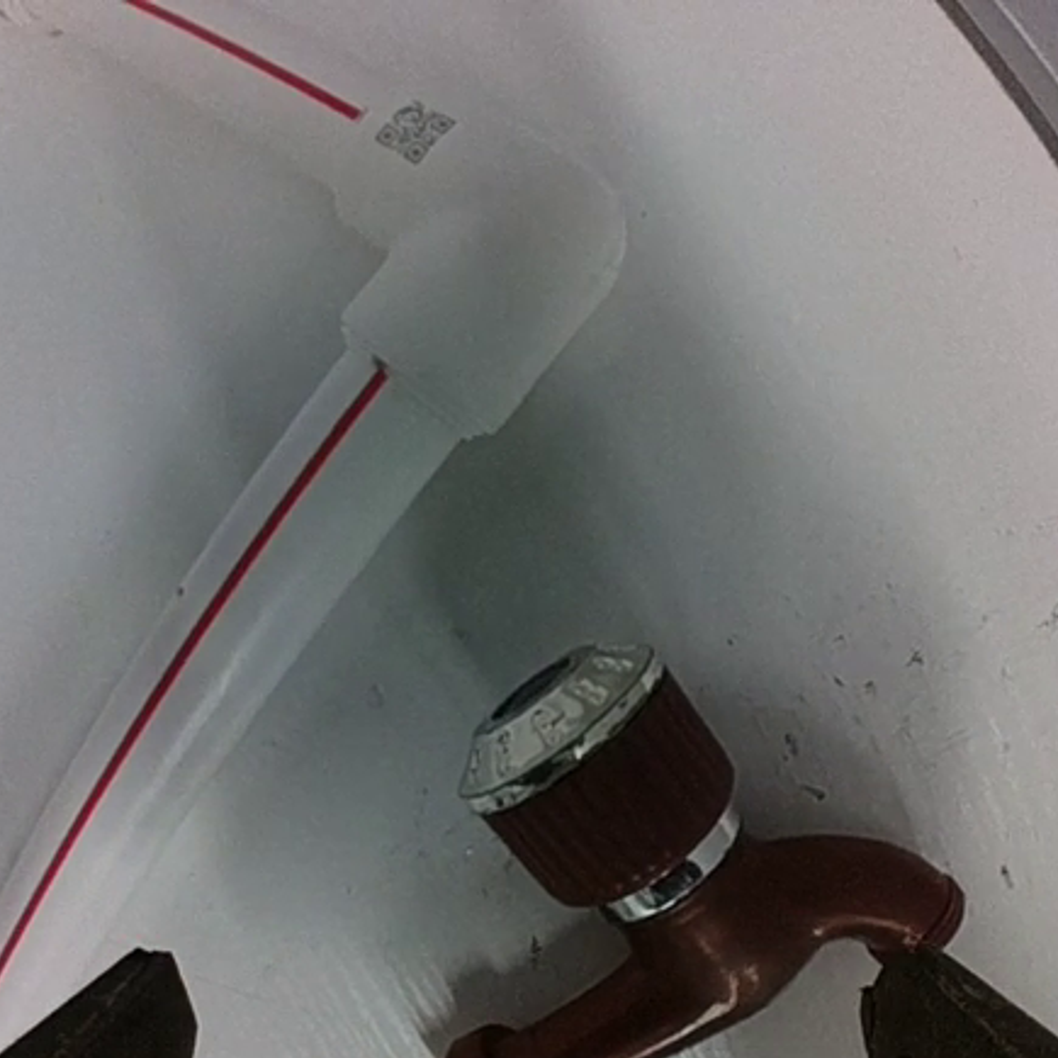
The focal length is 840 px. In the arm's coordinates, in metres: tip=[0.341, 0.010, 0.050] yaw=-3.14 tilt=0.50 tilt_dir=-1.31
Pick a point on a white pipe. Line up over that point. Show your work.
White pipe: at (504, 237)
Spot straight below the gripper: (569, 913)
Offset right in the picture ≈ -0.010 m
Offset up in the picture ≈ 0.109 m
Picture right, in the arm's axes = (cos(yaw), sin(yaw)) = (cos(-3.14), sin(-3.14)) = (-1.000, -0.002)
Picture up, in the arm's axes = (-sin(yaw), cos(yaw)) = (0.002, -1.000)
Move = offset right × picture right + offset up × picture up = -0.010 × (-1.000, -0.002) + 0.109 × (0.002, -1.000) = (0.010, -0.109) m
Target = tip + move = (0.341, 0.010) + (0.010, -0.109) = (0.351, -0.099) m
Length of the move = √(0.010² + (-0.109)²) = 0.109 m
Lined up before moving (within 0.02 m)? 0.109 ≥ 0.02, so no
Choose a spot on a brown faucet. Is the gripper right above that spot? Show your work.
Brown faucet: at (597, 777)
Spot straight below the gripper: (569, 913)
Offset right in the picture ≈ 0.004 m
Offset up in the picture ≈ 0.024 m
Picture right, in the arm's axes = (cos(yaw), sin(yaw)) = (cos(-3.14), sin(-3.14)) = (-1.000, -0.002)
Picture up, in the arm's axes = (-sin(yaw), cos(yaw)) = (0.002, -1.000)
Move = offset right × picture right + offset up × picture up = 0.004 × (-1.000, -0.002) + 0.024 × (0.002, -1.000) = (-0.004, -0.024) m
Target = tip + move = (0.341, 0.010) + (-0.004, -0.024) = (0.337, -0.014) m
Length of the move = √((-0.004)² + (-0.024)²) = 0.024 m
Lined up (within 0.02 m)? 0.024 ≥ 0.02, so no
